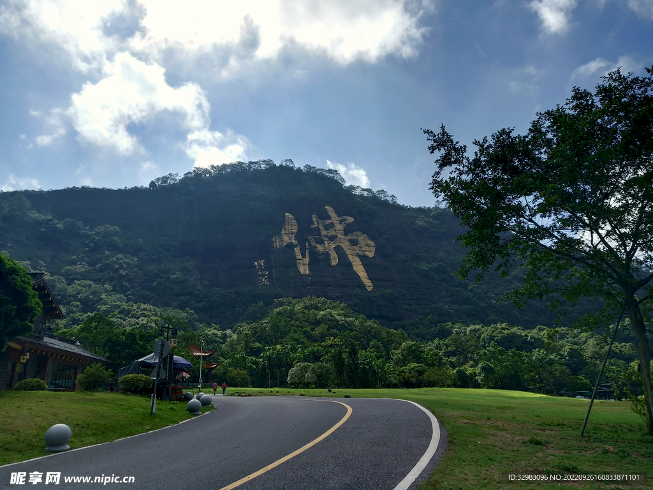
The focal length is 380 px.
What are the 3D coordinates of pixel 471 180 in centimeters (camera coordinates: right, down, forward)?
(605, -270, 1569)

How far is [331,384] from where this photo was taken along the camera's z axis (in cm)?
5831

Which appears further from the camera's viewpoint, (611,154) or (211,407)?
(211,407)

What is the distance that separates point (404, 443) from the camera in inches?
364

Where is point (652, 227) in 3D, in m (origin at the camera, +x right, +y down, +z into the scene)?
(10.06, -0.54, 11.62)

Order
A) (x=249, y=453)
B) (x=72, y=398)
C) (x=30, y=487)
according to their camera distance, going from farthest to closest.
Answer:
(x=72, y=398)
(x=249, y=453)
(x=30, y=487)

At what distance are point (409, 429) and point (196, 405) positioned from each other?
11335mm

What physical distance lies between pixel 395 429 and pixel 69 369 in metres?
38.7

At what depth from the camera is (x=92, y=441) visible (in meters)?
10.6

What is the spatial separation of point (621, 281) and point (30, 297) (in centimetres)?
2828

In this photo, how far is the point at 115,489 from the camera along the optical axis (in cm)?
611

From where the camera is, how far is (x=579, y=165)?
12273 millimetres

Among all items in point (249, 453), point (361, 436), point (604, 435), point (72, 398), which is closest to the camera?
point (249, 453)

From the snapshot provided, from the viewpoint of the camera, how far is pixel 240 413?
1848cm

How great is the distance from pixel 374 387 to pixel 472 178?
5164 cm

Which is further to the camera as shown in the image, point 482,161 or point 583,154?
point 482,161

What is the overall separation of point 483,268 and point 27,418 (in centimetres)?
1748

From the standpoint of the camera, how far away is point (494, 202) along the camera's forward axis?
1423cm

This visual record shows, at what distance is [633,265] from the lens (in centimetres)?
1413

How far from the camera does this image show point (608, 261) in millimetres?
13109

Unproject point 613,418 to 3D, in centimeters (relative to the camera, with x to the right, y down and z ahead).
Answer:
(1340, 807, 1755)

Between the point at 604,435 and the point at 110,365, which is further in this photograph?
the point at 110,365

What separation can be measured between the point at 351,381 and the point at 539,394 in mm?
31589
